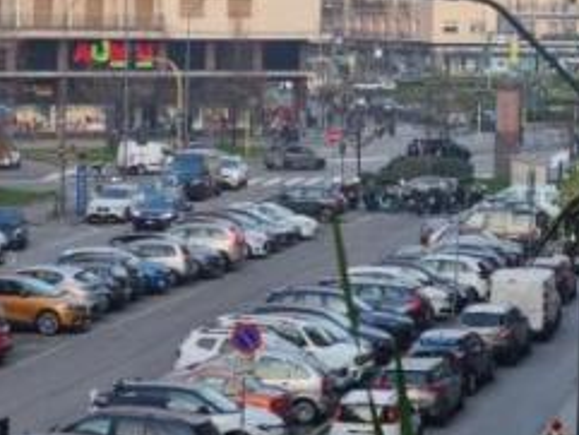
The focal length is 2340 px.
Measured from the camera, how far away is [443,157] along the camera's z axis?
76.8 m

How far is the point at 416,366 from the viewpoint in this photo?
3652 cm

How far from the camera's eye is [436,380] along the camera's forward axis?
3593 cm

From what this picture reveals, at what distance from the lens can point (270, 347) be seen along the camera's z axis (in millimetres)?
37193

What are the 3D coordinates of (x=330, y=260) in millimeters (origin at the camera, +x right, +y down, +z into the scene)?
(1016, 1077, 58482)

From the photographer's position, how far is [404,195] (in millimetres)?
72826

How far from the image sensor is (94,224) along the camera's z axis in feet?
215

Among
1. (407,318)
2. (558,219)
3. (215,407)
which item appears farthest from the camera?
(407,318)

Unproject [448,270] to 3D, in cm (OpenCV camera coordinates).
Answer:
(342, 114, 5068)

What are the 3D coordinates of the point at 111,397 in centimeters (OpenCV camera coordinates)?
(-253, 256, 3332)

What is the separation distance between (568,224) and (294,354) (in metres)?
30.6

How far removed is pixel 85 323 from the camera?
44.9m

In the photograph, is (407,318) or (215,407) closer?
(215,407)

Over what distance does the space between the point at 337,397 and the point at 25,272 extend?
10.6 m

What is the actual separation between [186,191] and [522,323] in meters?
29.6

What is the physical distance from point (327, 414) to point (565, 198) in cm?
2907

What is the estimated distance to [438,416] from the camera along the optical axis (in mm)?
35908

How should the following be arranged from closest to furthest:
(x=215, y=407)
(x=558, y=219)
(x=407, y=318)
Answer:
(x=558, y=219) → (x=215, y=407) → (x=407, y=318)

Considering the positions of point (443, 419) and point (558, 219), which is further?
point (443, 419)

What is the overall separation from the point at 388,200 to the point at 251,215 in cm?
1288

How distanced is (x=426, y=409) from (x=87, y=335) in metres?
10.7

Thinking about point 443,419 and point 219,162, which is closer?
point 443,419

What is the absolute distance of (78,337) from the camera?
44.1 meters
